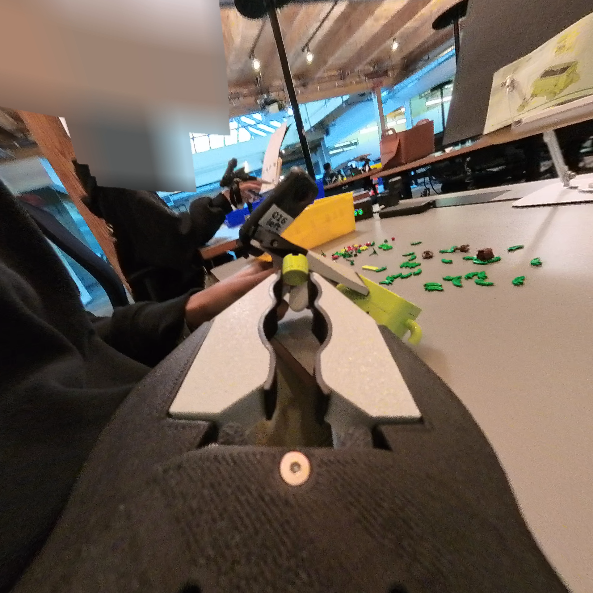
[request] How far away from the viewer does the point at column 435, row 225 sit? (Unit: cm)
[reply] Approximately 51.9 centimeters
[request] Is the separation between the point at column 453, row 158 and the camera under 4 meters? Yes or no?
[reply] Yes
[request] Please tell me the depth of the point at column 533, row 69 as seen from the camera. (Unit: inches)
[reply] Approximately 15.5 inches
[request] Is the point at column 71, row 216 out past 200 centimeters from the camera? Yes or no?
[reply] Yes
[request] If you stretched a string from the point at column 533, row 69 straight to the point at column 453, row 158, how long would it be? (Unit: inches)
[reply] Approximately 69.1 inches
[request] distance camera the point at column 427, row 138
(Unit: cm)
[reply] Approximately 222.4 centimeters
